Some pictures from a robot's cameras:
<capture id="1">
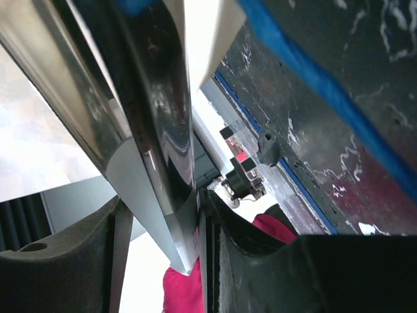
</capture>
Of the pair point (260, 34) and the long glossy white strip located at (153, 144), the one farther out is point (260, 34).
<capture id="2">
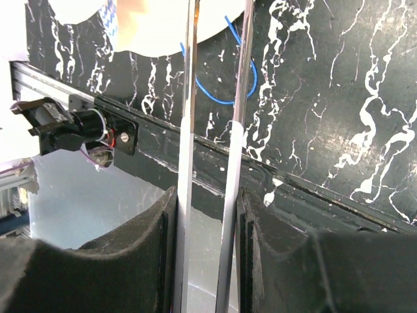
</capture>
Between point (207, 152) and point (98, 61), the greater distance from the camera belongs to point (98, 61).
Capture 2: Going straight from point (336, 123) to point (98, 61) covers 17.7 inches.
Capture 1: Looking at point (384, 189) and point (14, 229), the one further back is point (14, 229).
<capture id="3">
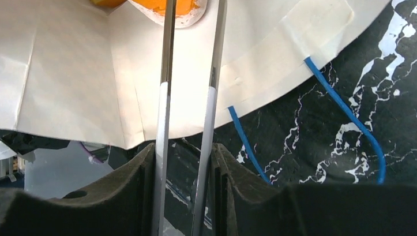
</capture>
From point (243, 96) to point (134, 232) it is 7.5 inches.
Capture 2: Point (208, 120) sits 17.9 inches from the camera.
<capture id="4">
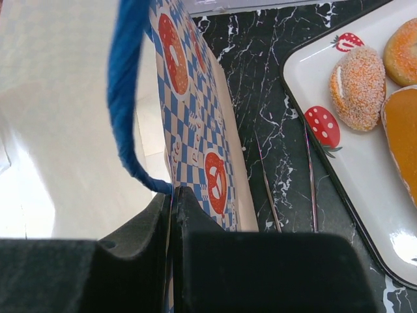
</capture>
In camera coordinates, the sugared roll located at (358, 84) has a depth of 13.9 inches.
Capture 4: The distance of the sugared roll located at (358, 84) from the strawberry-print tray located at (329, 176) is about 4.7 inches.
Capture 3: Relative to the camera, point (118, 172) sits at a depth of 3.8 inches.
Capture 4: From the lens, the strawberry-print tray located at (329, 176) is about 15.2 inches away.
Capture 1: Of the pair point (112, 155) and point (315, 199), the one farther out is point (315, 199).
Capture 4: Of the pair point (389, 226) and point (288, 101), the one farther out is point (288, 101).
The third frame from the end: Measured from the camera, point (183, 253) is 4.8 inches away.
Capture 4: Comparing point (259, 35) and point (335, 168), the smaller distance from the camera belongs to point (335, 168).
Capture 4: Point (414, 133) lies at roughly 12.6 inches from the camera.
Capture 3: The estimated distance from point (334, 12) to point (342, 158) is 4.7 inches.
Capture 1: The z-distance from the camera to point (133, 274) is 84.5 inches.
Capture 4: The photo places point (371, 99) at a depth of 13.7 inches.
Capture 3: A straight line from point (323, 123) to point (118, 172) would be 7.3 inches long.
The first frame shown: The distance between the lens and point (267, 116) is 8.9 inches.
